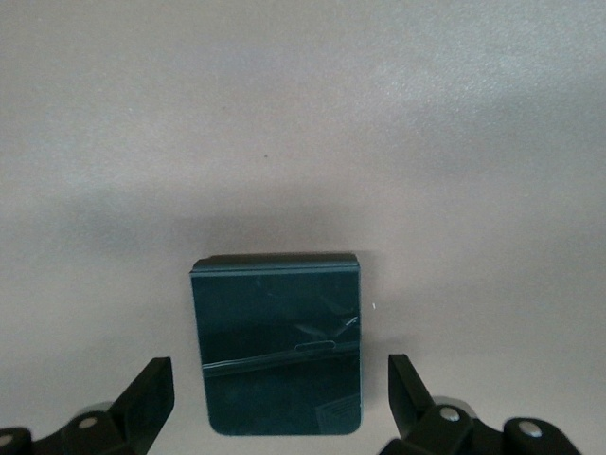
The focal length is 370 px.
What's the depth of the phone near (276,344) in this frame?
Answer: 156 millimeters.
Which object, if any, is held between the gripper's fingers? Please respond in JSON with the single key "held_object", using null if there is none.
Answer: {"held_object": null}
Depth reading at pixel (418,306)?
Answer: 169 millimeters.
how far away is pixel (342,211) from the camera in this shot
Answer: 161 millimeters.
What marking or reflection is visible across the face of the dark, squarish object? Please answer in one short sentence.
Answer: A thin, pale streak runs across its glossy face.
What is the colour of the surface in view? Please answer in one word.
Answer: Grey
